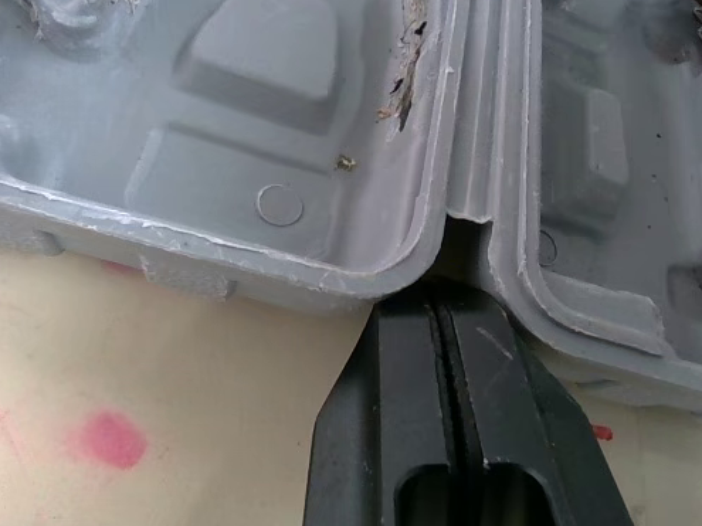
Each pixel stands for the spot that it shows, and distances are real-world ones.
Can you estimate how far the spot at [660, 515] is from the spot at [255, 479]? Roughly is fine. Approximately 8 centimeters.
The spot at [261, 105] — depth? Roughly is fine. Approximately 11 centimeters.
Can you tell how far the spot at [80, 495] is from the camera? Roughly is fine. Approximately 9 centimeters.
